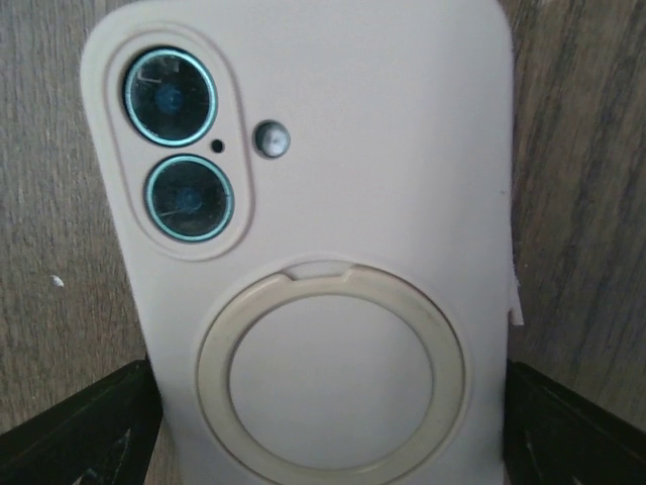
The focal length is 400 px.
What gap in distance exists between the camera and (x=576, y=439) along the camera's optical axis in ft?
0.21

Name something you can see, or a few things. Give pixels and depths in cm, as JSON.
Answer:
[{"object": "case", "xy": [328, 434], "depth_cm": 8.3}]

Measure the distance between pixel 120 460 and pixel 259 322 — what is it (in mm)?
41

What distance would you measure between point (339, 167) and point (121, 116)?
39 mm

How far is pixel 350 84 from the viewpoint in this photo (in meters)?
0.07

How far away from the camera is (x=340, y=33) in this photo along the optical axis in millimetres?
64

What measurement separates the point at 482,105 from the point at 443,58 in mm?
11

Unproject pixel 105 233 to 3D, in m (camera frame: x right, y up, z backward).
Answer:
(-0.048, 0.002, -0.087)

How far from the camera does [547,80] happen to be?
0.257 feet

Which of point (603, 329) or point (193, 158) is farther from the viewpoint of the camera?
point (603, 329)

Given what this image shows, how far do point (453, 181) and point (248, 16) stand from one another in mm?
45

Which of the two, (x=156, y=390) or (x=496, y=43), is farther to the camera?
(x=156, y=390)

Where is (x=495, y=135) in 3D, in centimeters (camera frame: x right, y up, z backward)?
(3.1, 1.9, -6.9)

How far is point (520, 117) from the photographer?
8.0 centimetres

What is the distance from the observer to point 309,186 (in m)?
0.07

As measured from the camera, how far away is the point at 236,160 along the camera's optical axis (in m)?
0.07

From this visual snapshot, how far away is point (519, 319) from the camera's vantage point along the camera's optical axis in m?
0.09
